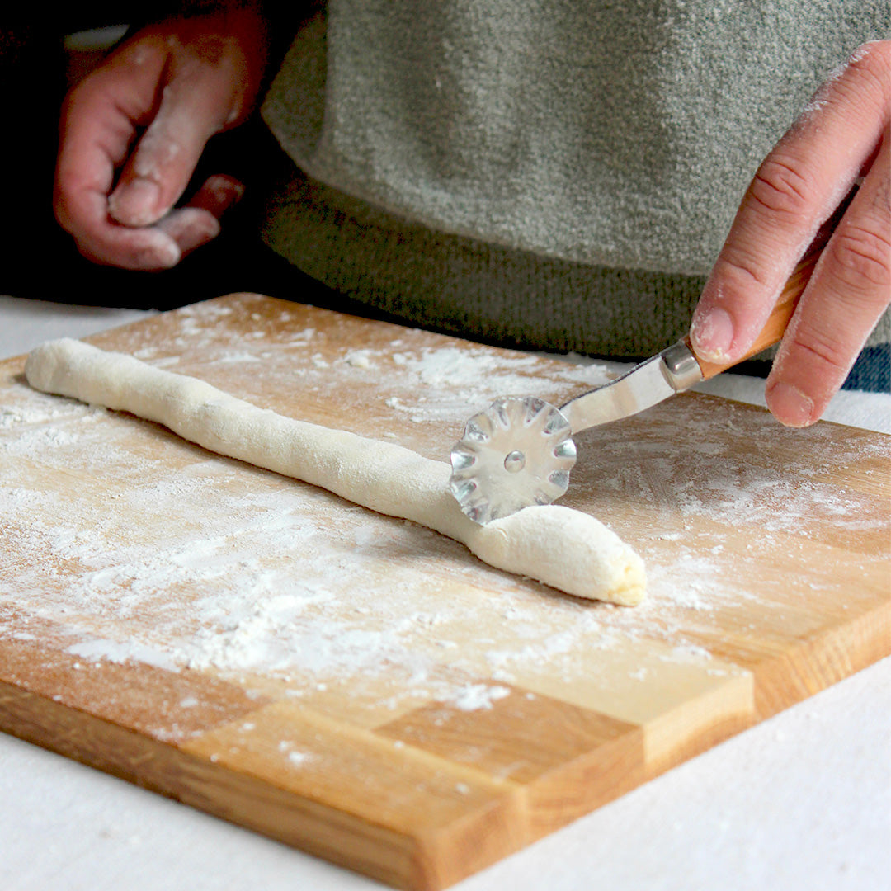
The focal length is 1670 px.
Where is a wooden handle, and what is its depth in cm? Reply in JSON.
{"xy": [775, 315], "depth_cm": 46.2}
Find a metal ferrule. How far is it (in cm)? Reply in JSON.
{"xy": [681, 366], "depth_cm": 44.8}
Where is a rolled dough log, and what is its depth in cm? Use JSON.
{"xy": [346, 471], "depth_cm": 49.1}
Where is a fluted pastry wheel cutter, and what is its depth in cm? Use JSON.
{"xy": [544, 431], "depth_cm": 45.5}
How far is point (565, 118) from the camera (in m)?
0.616
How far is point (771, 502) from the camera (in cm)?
47.9
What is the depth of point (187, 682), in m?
0.402
